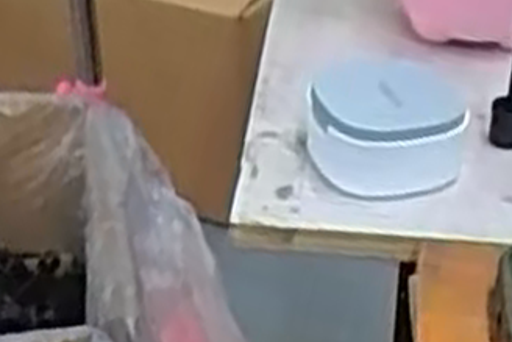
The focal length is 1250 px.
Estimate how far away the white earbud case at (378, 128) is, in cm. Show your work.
Edge pixels: (306, 120), (469, 120)
Physical size ≈ 5.8 cm
Size in pixels = 469 − 306 = 163 px
Depth = focal length × physical size / size in pixels = 1250 × 5.8 / 163 = 44.5 cm
